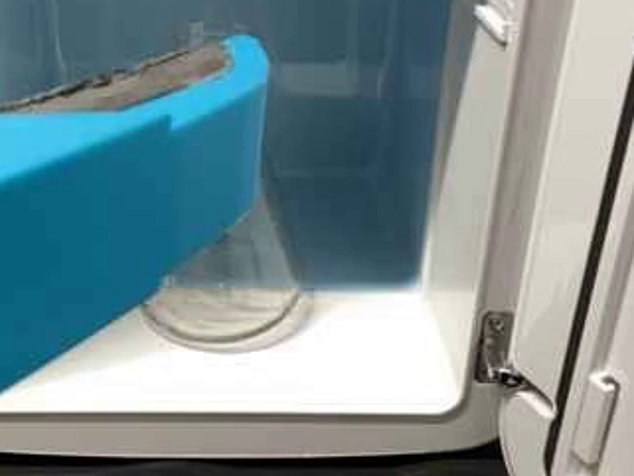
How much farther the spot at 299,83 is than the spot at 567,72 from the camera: 21.1 cm.
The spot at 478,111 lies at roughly 32.8 cm from the camera.
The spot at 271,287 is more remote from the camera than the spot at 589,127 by 12.5 cm.
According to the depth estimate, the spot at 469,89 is 33.7 cm from the camera.
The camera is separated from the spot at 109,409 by 35.4 cm.
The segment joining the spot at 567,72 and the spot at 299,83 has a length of 23.2 cm.
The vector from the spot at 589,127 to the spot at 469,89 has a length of 6.9 cm.
